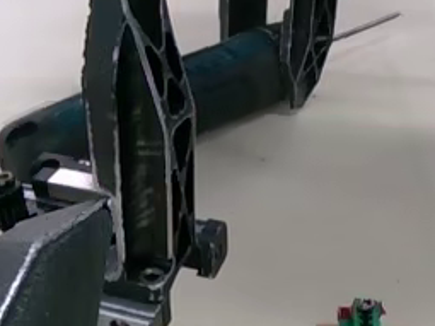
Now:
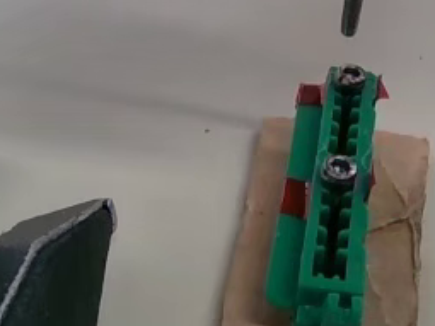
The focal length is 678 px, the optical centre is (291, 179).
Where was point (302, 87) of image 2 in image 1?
[340, 309]
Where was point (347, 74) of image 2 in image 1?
[364, 303]
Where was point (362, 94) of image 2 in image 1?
[373, 313]
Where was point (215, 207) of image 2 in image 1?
out of view
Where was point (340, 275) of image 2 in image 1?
out of view
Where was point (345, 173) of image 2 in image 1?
out of view
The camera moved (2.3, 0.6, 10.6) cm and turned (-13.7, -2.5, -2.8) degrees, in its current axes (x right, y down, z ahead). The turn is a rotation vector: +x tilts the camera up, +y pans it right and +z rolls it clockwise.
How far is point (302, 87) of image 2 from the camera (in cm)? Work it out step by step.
Same point in image 1: (340, 309)
Lens distortion: small
Corrected for the turn = (340, 309) rotated by (13.7, 2.5, 2.8) degrees = (366, 148)
Disparity in x = 366 − 302 = 64 px
Pixels from centre = 366 − 291 = 75 px
Depth = (focal length × move right − pixels from centre × move ahead) / disparity = (678 × 2.3 − 75 × 10.6) / 64 = (1559.4 − 795) / 64 = 764.4 / 64 = 11.9 cm
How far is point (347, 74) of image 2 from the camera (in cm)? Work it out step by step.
Same point in image 1: (364, 303)
Lens distortion: small
Corrected for the turn = (364, 303) rotated by (13.7, 2.5, 2.8) degrees = (391, 144)
Disparity in y = 144 − 74 = 70 px
Pixels from centre = 144 − 179 = -35 px
Depth = (focal length × move down − pixels from centre × move ahead) / disparity = (678 × 0.6 − (-35) × 10.6) / 70 = (406.8 − (-371)) / 70 = 777.8 / 70 = 11.1 cm
